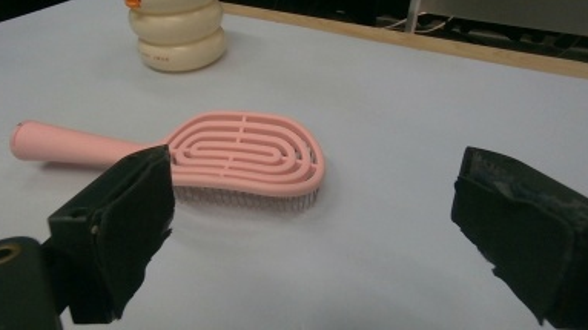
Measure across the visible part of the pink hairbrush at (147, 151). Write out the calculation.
True size ≈ 22.0 cm
Edges: (11, 141), (323, 164)
Apparent size = sqrt((323 - 11)^2 + (164 - 141)^2) = 313 px
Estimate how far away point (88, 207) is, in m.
0.06
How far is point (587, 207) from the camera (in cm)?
6.2
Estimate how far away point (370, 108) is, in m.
0.31
